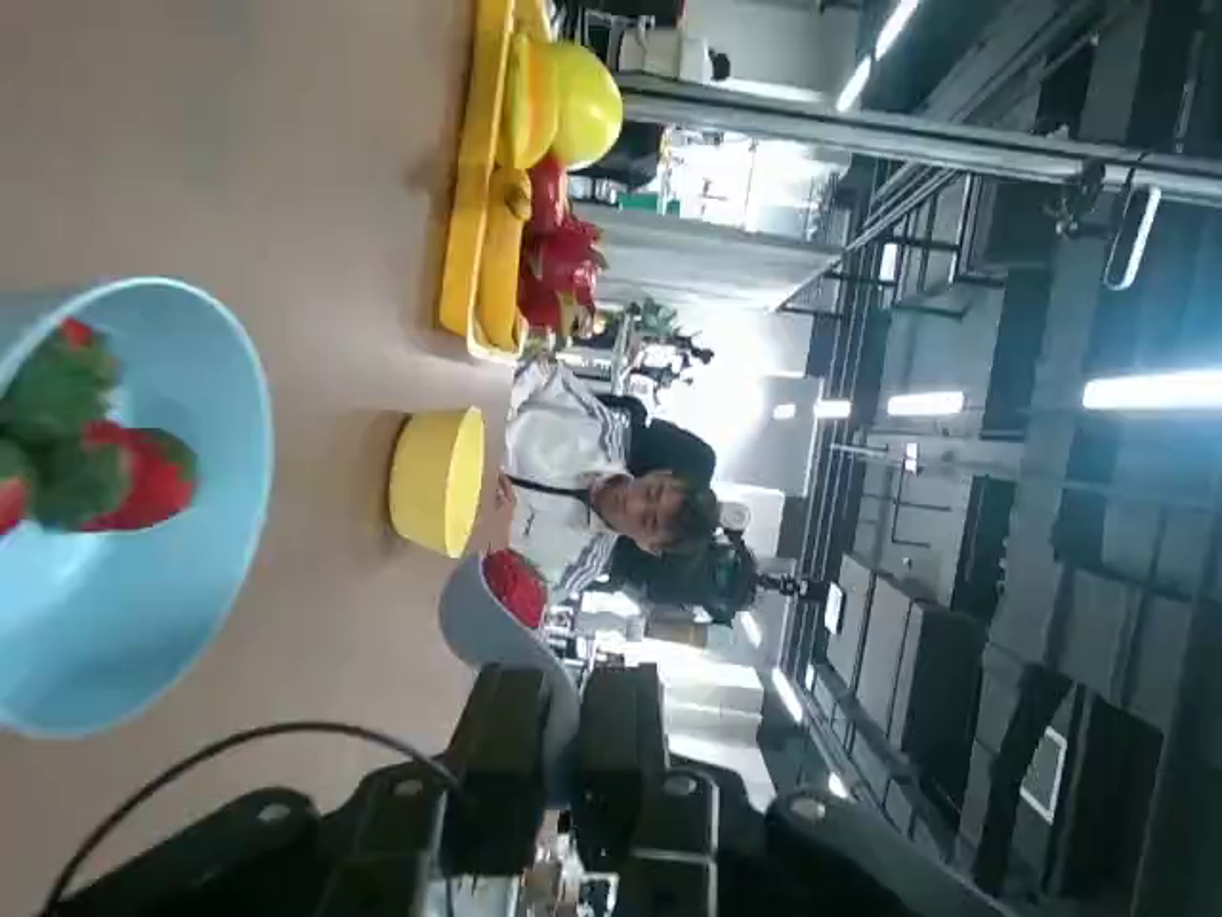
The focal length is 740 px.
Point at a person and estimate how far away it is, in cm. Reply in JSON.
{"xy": [611, 488], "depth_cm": 169.8}
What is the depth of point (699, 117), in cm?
99.8
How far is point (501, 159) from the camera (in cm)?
60.0
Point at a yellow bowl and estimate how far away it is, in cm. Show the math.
Location: (442, 480)
Endpoints: (428, 548), (442, 411)
Size in pixels = sqrt((442 - 428)**2 + (548 - 411)**2) = 138 px
Actual size ~ 10.1 cm
Distance from the camera = focal length * actual size / size in pixels = 740 * 10.1 / 138 = 54.2 cm
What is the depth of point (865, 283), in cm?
644.0
